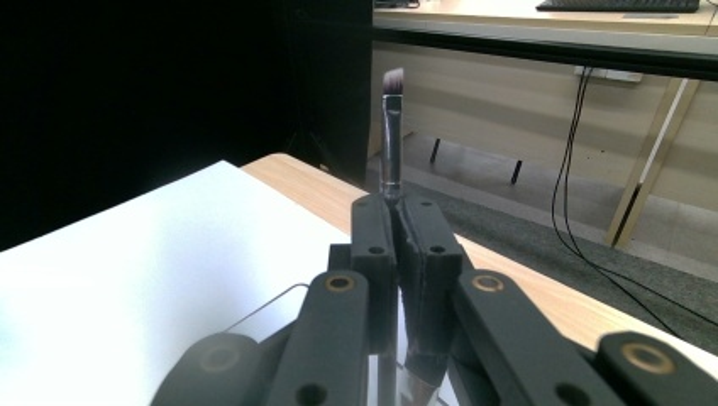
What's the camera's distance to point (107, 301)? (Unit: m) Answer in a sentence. The distance from the camera to point (107, 301) is 0.349 meters.
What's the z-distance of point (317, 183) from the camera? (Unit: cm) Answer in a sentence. The distance between the lens and point (317, 183) is 55.0 centimeters.
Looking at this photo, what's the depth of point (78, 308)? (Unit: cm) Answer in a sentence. Looking through the camera, point (78, 308) is about 34.5 centimeters away.
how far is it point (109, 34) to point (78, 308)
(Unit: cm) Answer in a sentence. A string stretched from point (109, 34) to point (78, 308) would measure 54.3 centimeters.
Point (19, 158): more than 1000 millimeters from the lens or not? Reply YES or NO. NO
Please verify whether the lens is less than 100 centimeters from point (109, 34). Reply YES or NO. YES
